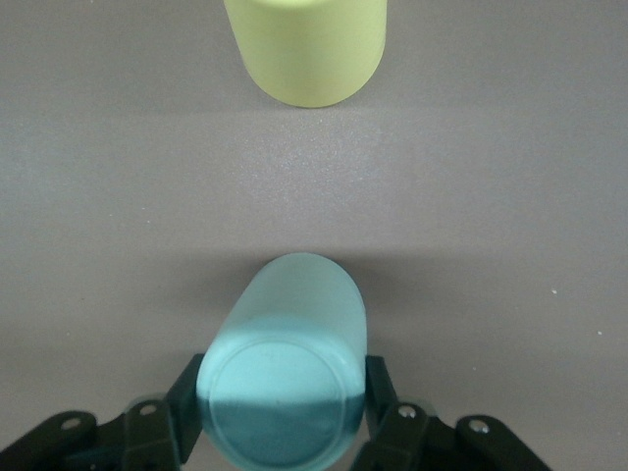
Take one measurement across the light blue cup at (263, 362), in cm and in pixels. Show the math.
True size ≈ 5.3 cm
Opposite edges: (203, 362), (364, 362)
Size in pixels = 364 − 203 = 161 px
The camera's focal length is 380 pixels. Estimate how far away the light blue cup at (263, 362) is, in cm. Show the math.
Depth = focal length × true size ÷ size in pixels = 380 × 5.3 ÷ 161 = 12.5 cm
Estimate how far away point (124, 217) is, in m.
0.205
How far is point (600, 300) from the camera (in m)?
0.194
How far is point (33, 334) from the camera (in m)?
0.211
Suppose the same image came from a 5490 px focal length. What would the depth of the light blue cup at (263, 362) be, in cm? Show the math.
Depth = focal length × true size ÷ size in pixels = 5490 × 5.3 ÷ 161 = 180.7 cm
